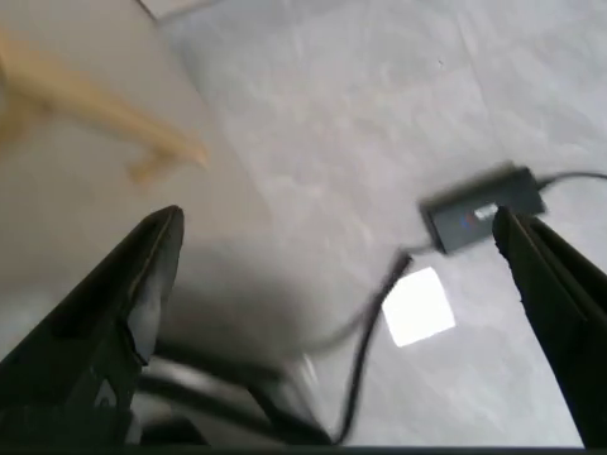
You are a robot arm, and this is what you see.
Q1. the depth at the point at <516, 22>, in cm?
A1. 73 cm.

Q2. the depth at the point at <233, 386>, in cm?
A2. 60 cm.

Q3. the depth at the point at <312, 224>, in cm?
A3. 78 cm.

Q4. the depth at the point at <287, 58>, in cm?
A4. 74 cm.

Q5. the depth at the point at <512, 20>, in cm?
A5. 73 cm.

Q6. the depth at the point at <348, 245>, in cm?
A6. 78 cm.

